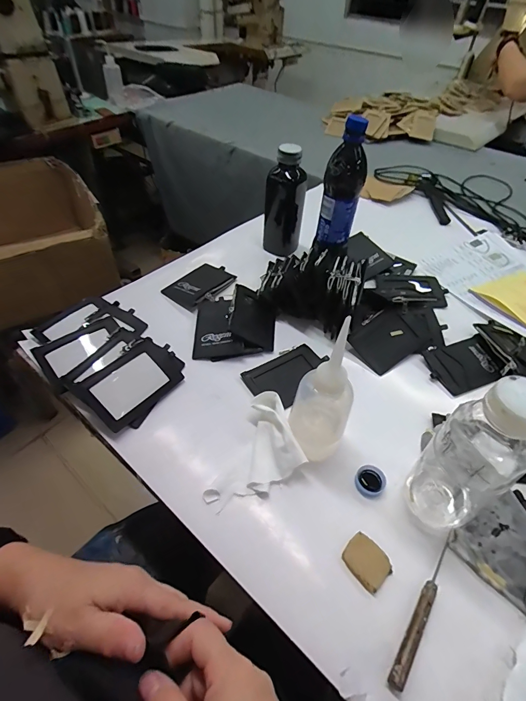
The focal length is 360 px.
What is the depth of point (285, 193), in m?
0.614
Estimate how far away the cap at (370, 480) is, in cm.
38.6
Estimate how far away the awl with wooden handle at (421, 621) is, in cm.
31.2
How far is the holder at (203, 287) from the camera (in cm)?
59.3
